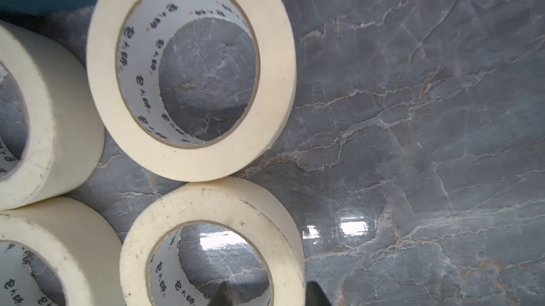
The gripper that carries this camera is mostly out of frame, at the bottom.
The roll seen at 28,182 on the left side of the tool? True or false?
True.

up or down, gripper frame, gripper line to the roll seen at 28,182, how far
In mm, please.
Up 17 millimetres.

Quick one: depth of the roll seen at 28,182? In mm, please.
142 millimetres.

